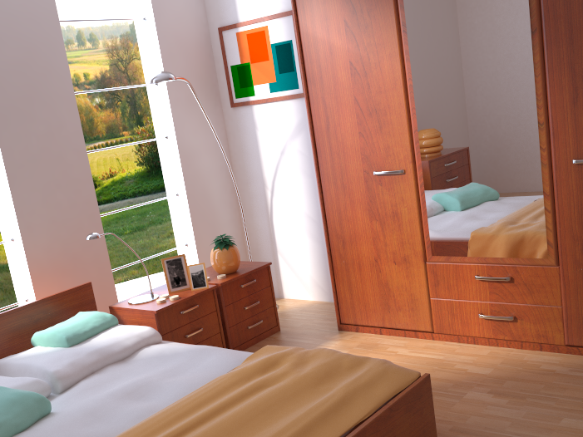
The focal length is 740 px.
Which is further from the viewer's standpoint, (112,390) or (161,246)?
(161,246)

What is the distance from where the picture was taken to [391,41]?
3627 mm

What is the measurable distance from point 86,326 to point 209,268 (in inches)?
41.8

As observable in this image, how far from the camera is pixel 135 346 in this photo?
3.38 m

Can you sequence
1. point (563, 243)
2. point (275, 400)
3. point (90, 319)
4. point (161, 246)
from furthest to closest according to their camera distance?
point (161, 246) > point (90, 319) > point (563, 243) > point (275, 400)

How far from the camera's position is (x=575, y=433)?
269 centimetres

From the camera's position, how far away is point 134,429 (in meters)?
2.48

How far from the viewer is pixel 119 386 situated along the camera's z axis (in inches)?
117

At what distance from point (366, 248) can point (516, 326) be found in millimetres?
893

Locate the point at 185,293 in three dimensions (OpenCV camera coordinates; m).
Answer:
(-0.56, 0.40, 3.89)

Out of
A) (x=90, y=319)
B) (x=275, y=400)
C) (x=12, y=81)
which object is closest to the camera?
(x=275, y=400)

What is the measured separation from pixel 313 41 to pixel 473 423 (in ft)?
6.92

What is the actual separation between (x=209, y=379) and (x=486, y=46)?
190 centimetres

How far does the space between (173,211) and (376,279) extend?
5.15 feet

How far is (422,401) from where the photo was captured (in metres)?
2.64

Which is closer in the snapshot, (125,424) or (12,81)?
(125,424)

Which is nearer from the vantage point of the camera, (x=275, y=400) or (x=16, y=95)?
(x=275, y=400)

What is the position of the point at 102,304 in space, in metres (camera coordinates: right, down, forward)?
(-1.09, 0.50, 4.25)

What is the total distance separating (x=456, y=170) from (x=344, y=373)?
129 centimetres

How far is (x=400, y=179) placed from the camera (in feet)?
12.3

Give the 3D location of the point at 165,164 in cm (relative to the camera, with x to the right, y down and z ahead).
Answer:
(-82, -35, 482)

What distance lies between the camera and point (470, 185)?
11.6 feet

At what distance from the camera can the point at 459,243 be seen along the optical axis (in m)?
3.63
